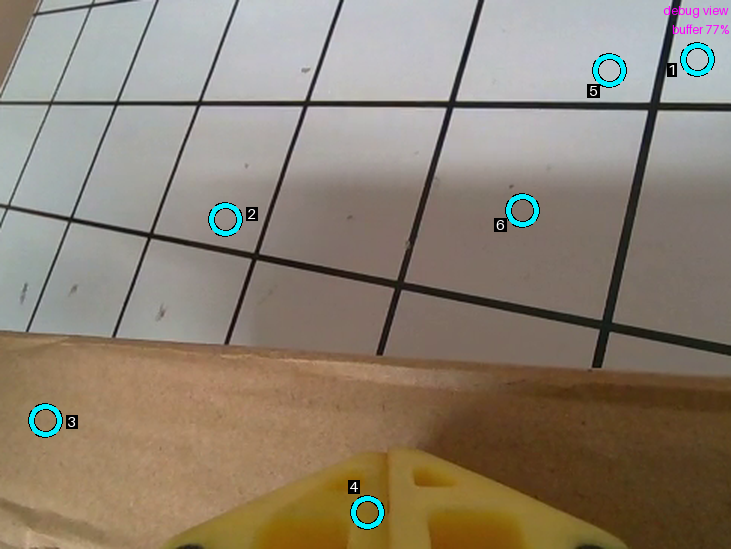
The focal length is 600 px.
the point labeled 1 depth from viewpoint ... 0.253 metres
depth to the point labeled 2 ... 0.374 metres
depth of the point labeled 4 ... 0.072 metres
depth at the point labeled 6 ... 0.275 metres
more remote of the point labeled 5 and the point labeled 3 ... The point labeled 5
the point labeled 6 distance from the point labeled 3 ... 0.208 metres
